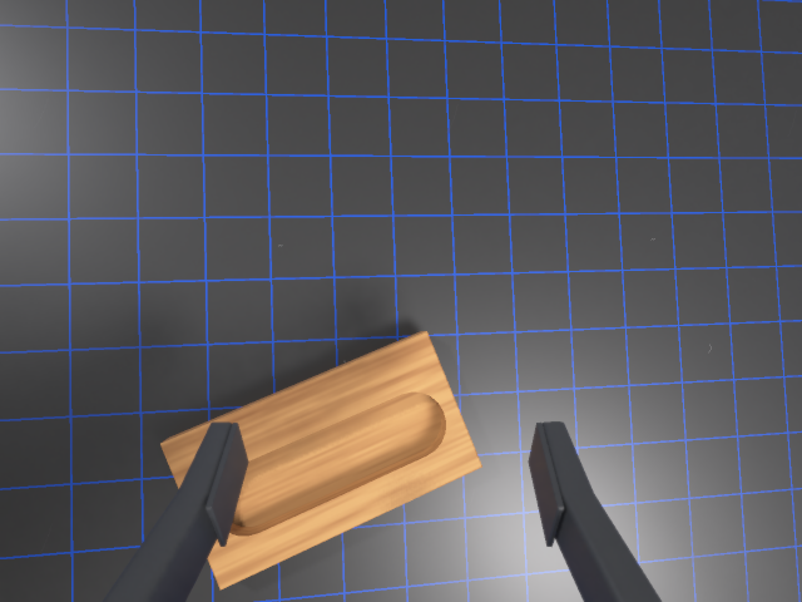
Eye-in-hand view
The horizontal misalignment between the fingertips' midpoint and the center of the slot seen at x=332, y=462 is 0.9 inches.
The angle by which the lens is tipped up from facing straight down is 8°.
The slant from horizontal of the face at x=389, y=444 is 0°.
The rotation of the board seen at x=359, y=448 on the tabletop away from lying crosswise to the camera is 23°.
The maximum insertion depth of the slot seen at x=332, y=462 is 0.4 inches.
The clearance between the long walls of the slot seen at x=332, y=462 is 0.9 inches.
